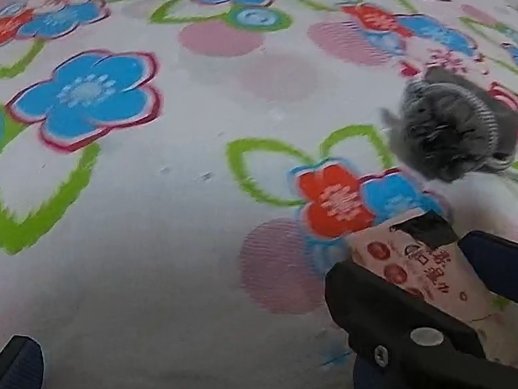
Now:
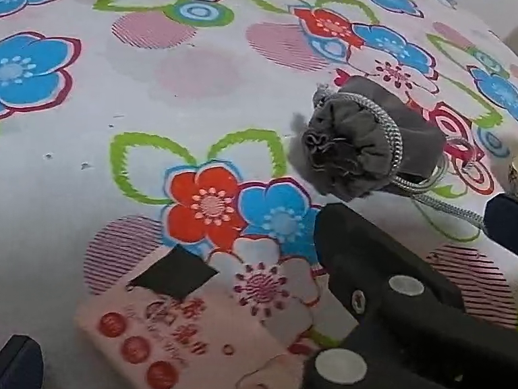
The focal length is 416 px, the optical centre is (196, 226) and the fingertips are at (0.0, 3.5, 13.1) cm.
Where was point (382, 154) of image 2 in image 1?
[481, 137]
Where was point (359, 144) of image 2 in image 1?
[461, 129]
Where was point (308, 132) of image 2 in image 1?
[411, 124]
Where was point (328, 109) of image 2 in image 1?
[426, 101]
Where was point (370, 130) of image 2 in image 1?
[469, 116]
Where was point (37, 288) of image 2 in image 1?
[195, 305]
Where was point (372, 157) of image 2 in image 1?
[475, 140]
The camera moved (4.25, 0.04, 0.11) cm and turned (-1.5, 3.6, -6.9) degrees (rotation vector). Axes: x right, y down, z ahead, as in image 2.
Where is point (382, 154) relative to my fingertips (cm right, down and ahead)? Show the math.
Match in image 1: (481, 137)
Lens distortion: too large to triangulate
Depth ≈ 14.7 cm
Right of the camera ≈ 7.1 cm
Down from the camera ≈ -2.7 cm
From the fingertips = (right, down, depth) - fingertips = (7.1, -2.7, 14.7) - (0.0, 3.5, 13.1) = (7.1, -6.2, 1.6) cm
If I closed now, would that point be between the fingertips? no
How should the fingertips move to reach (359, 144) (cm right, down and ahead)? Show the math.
Match in image 1: (461, 129)
Lens distortion: too large to triangulate
Depth ≈ 14.9 cm
Right of the camera ≈ 6.3 cm
Down from the camera ≈ -3.1 cm
From the fingertips = (right, down, depth) - fingertips = (6.3, -3.1, 14.9) - (0.0, 3.5, 13.1) = (6.3, -6.6, 1.8) cm
If I closed now, would that point be between the fingertips? no
